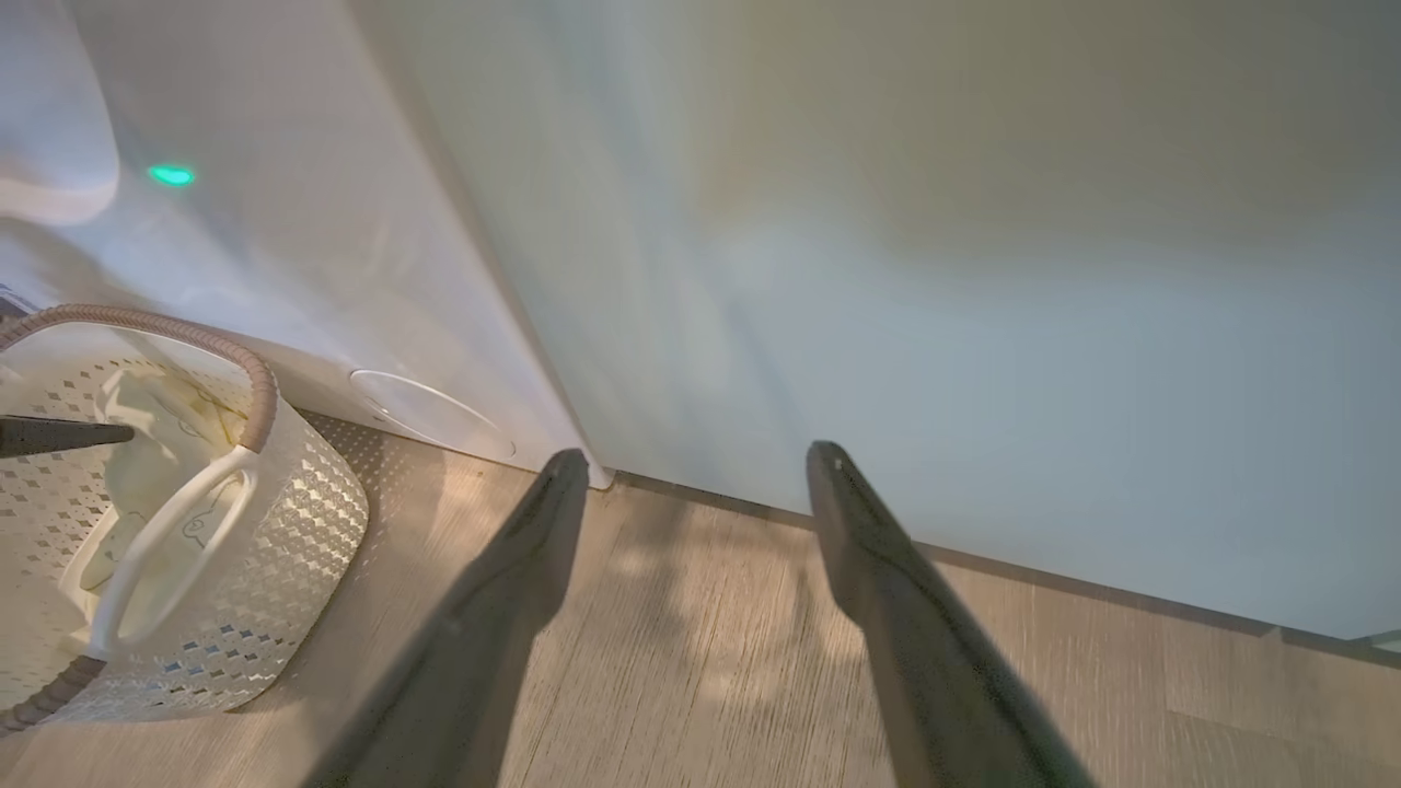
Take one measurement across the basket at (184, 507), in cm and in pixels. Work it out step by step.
Real size ~ 23.0 cm
Edges: (184, 324), (184, 716)
Size in the image = 716 - 324 = 392 px
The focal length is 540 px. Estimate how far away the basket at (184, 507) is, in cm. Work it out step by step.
Distance from the camera = focal length * real size / size in the image = 540 * 23.0 / 392 = 31.7 cm
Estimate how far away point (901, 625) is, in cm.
6.9
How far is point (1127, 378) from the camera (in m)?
0.150
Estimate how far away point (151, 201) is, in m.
0.211
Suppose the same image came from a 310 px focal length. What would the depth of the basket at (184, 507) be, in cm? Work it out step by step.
Distance from the camera = focal length * real size / size in the image = 310 * 23.0 / 392 = 18.2 cm
